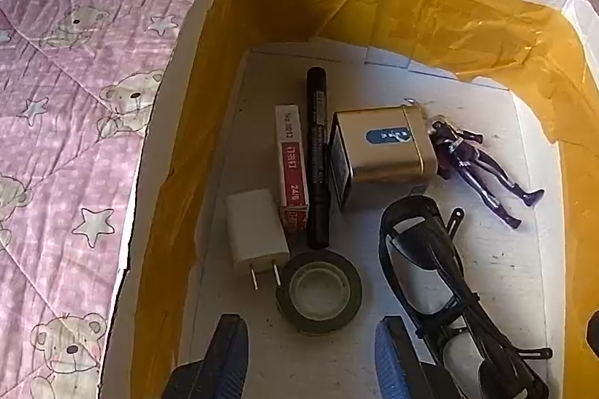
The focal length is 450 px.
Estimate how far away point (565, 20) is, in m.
0.248
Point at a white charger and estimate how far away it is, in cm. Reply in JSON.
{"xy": [256, 229], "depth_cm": 24.6}
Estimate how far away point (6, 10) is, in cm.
34.1
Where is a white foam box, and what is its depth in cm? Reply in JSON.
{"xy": [193, 68], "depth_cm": 20.3}
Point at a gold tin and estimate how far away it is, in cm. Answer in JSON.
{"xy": [387, 159], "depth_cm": 24.2}
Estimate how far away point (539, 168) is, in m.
0.292
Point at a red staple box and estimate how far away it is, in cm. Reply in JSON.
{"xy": [292, 163], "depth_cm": 24.8}
